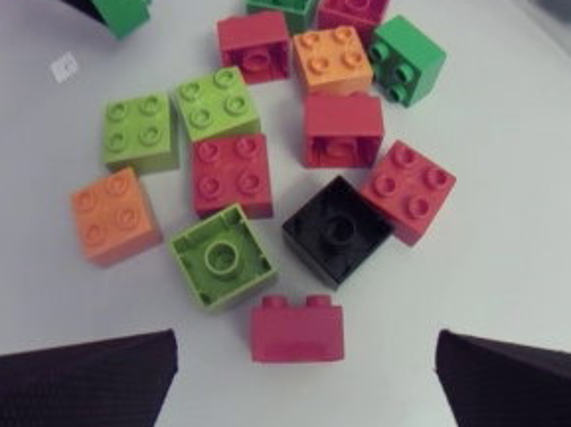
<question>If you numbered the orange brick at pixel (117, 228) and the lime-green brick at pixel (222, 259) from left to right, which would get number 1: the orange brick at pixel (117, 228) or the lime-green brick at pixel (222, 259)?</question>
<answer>the orange brick</answer>
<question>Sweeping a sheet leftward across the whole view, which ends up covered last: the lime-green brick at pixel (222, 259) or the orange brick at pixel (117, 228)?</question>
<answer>the orange brick</answer>
